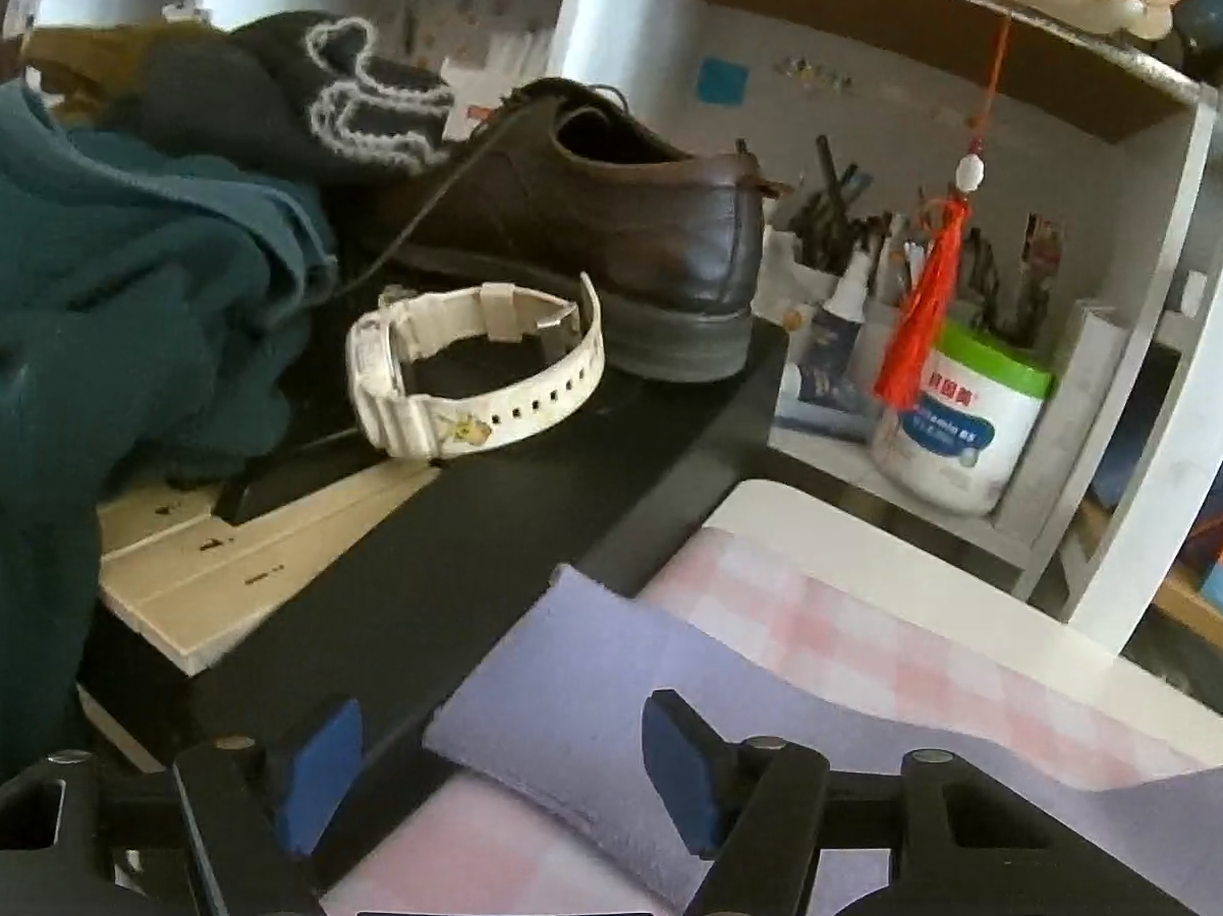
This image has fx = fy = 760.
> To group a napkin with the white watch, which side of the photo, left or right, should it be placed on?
left
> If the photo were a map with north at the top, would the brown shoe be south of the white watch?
no
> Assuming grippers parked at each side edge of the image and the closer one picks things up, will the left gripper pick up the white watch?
yes
